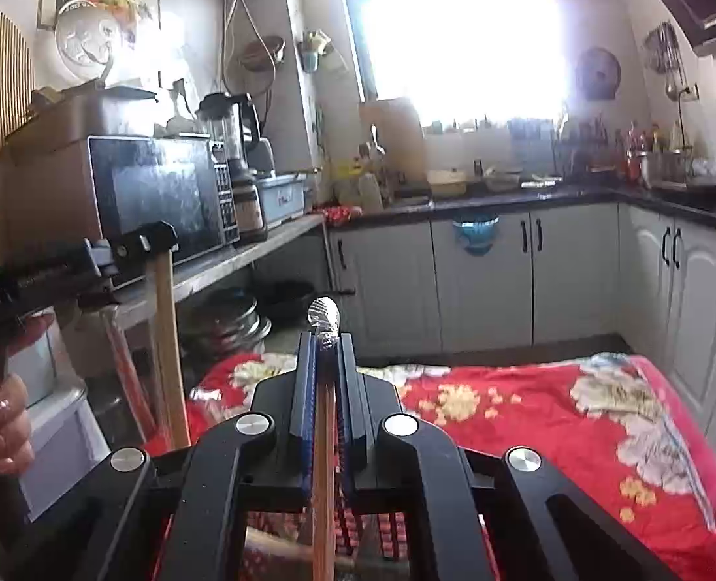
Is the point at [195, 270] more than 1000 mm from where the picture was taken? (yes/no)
no

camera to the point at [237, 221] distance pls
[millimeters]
1050 mm

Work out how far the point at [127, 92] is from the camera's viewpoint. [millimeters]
563 mm

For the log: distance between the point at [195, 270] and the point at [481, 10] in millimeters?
2108 mm

